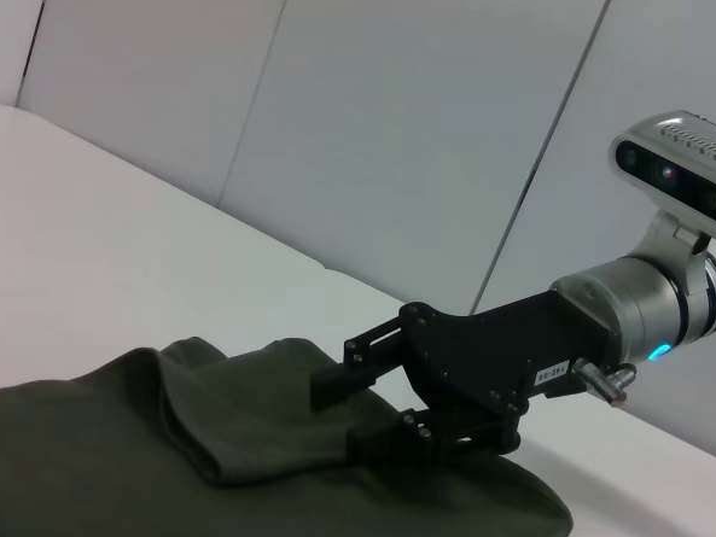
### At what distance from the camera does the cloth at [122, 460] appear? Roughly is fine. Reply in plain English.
About 36 centimetres.

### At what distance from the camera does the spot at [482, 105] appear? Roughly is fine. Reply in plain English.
About 84 centimetres.

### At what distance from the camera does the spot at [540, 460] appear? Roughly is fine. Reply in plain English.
About 56 centimetres.

